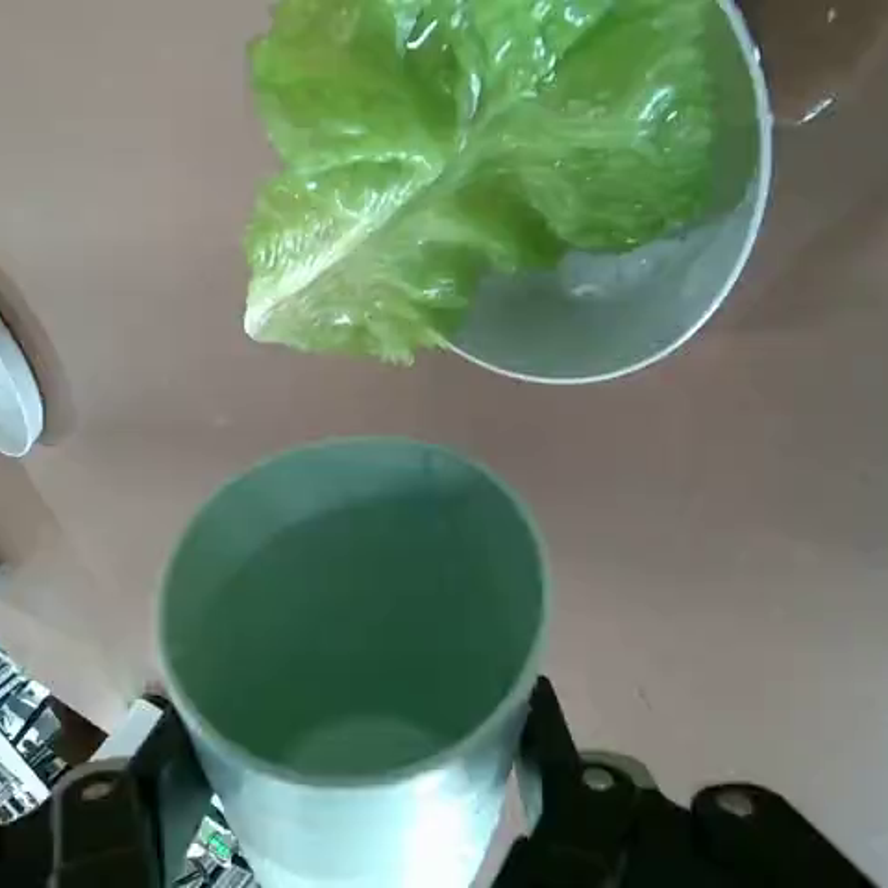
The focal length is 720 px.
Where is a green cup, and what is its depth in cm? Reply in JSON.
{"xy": [352, 611], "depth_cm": 15.6}
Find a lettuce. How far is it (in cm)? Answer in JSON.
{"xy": [446, 160], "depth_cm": 18.9}
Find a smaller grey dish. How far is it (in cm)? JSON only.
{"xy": [613, 306], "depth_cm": 21.2}
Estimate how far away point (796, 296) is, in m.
0.21
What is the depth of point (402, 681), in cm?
16.4
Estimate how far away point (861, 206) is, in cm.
18.6
